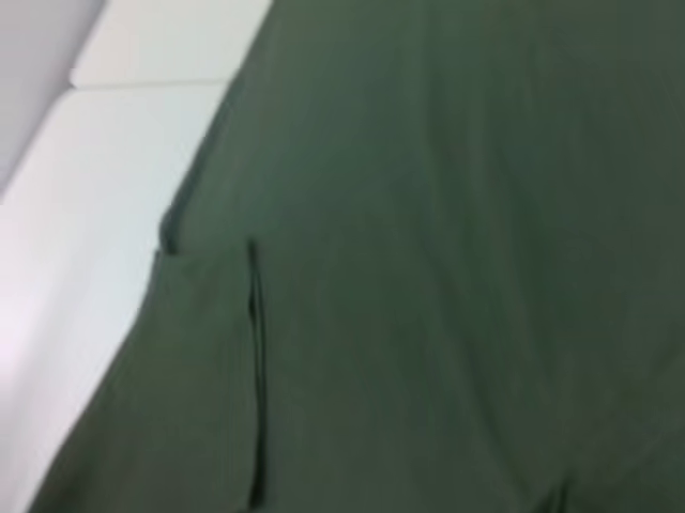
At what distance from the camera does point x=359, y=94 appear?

approx. 47.2 centimeters

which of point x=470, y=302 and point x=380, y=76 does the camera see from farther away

point x=380, y=76

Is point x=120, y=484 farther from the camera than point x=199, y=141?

no

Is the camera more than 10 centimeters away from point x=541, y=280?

yes

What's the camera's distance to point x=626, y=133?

approx. 34.0 centimeters

